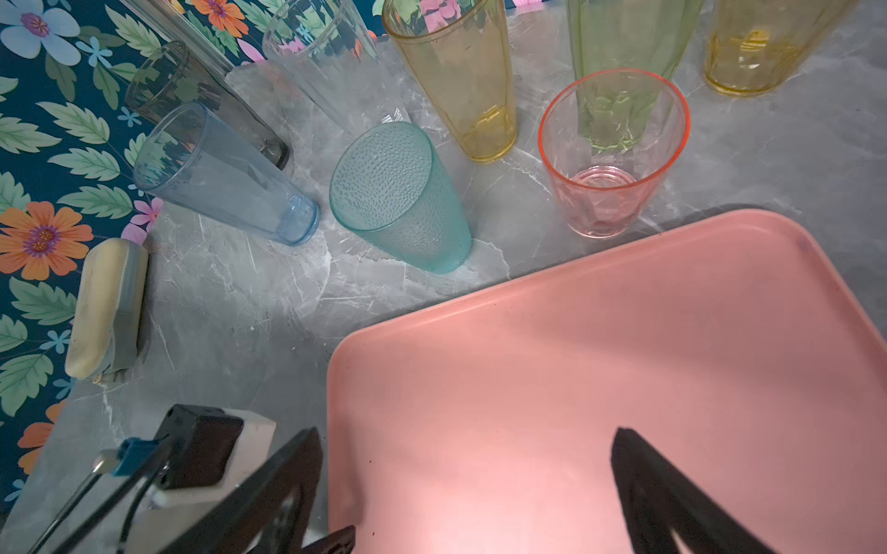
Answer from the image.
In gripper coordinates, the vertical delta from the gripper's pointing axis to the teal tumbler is 19 mm up.
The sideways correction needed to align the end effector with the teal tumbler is 31 mm to the left.
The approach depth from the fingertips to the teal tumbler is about 129 mm.
